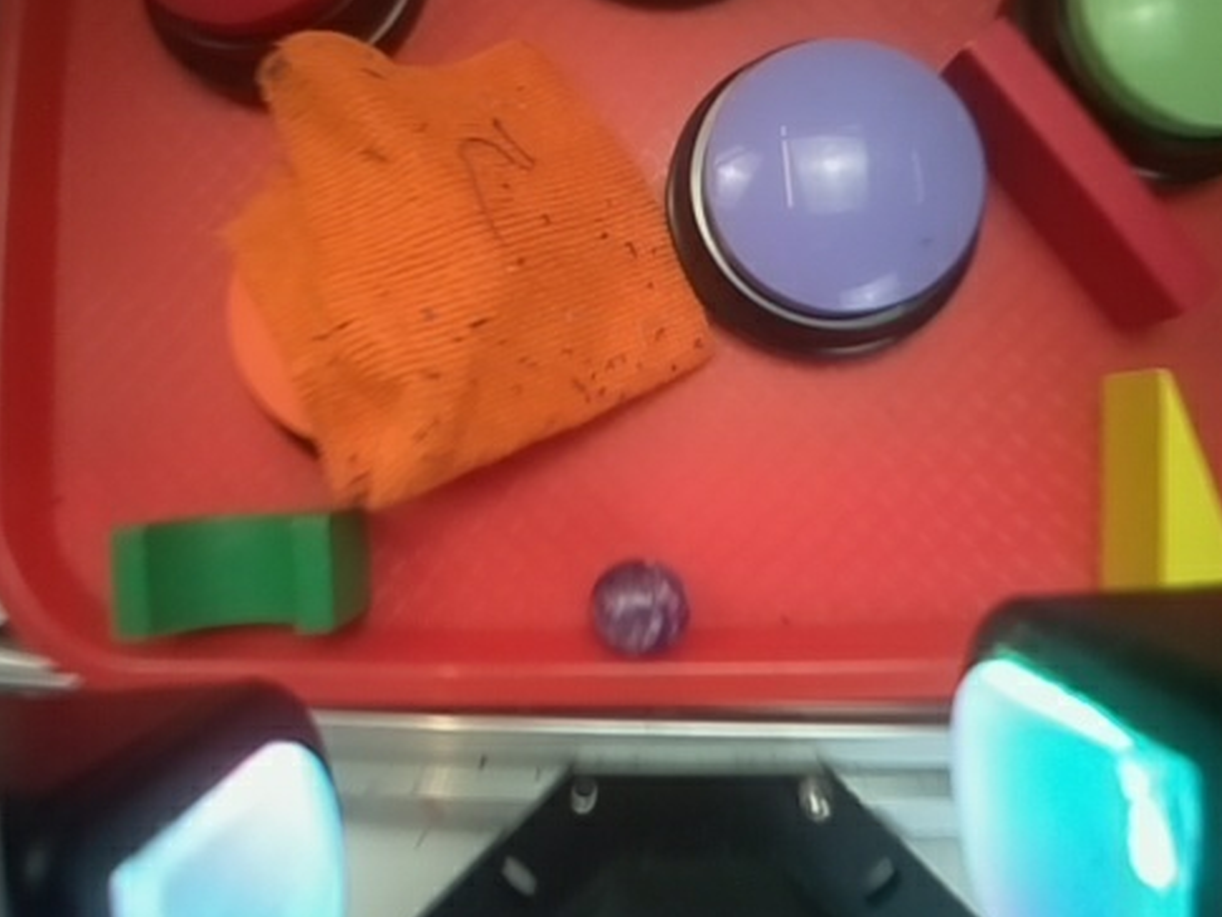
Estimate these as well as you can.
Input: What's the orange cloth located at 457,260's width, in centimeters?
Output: ~10.1 cm
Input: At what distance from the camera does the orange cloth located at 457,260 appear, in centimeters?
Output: ~18.6 cm
